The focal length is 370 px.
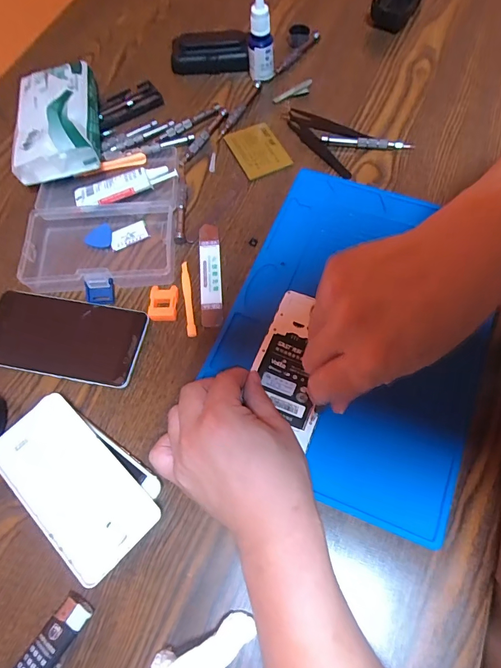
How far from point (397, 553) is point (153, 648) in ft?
0.628

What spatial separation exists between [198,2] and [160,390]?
572 millimetres

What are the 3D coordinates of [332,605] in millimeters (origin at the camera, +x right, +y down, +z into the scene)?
(48, 159, 204)

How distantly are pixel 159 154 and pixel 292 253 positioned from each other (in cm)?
21.1

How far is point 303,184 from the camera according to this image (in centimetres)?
42.6

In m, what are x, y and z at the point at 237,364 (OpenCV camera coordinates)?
(-0.012, 0.028, 0.336)

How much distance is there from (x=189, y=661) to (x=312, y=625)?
0.100m

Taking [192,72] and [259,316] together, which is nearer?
[259,316]

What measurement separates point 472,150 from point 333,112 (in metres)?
0.168

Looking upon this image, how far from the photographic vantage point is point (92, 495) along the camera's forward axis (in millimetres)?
288

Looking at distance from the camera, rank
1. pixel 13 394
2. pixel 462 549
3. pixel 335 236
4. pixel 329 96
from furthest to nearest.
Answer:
1. pixel 329 96
2. pixel 335 236
3. pixel 13 394
4. pixel 462 549

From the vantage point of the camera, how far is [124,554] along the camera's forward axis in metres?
0.266

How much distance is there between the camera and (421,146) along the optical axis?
1.443 ft

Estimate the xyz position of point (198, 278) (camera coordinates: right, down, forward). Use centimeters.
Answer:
(-5.2, -5.4, 38.0)

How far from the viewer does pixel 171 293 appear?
36.4 cm

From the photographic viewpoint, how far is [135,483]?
29.0cm

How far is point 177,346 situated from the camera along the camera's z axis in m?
0.352

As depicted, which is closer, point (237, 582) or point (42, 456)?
point (237, 582)

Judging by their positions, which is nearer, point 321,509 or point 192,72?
point 321,509

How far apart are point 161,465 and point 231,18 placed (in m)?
0.624

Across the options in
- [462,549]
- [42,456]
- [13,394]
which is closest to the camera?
[462,549]

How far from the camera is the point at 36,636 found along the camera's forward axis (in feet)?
0.839

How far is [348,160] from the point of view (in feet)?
1.454
